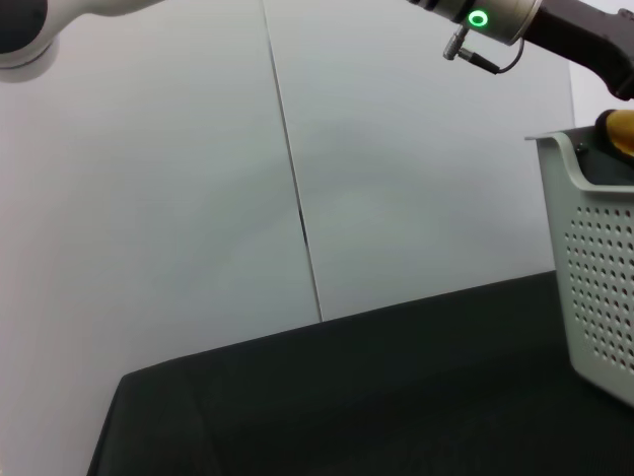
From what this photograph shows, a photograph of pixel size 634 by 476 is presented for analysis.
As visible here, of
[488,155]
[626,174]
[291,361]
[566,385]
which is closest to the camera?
[626,174]

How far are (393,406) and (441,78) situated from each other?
1.457 feet

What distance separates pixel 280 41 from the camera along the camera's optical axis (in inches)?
29.32

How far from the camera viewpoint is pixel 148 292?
2.464 feet

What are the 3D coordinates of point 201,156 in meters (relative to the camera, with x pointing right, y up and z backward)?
(-0.140, 0.098, -0.746)

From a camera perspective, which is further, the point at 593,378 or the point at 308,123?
the point at 308,123

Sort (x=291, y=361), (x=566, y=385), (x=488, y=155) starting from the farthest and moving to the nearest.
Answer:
1. (x=488, y=155)
2. (x=291, y=361)
3. (x=566, y=385)

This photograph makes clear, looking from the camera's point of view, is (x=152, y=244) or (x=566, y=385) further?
(x=152, y=244)

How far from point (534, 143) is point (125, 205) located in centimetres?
52.9

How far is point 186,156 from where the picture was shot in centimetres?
74.3

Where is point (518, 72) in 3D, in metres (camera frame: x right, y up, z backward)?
(0.262, 0.215, -0.802)

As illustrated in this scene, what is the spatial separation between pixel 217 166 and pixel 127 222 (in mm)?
126

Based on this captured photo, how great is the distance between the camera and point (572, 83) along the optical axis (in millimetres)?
815

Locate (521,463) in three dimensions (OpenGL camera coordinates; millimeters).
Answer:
(135, -148, -404)

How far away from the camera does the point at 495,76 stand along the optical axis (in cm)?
79.7

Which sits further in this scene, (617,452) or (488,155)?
(488,155)

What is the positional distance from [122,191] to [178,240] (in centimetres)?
8.6

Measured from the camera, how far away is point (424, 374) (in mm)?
574

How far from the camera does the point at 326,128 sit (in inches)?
30.23

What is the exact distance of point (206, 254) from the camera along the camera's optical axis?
760 millimetres

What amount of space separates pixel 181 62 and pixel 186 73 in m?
0.014

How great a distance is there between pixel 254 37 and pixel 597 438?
561 mm

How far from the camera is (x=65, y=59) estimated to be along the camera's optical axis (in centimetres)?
70.4
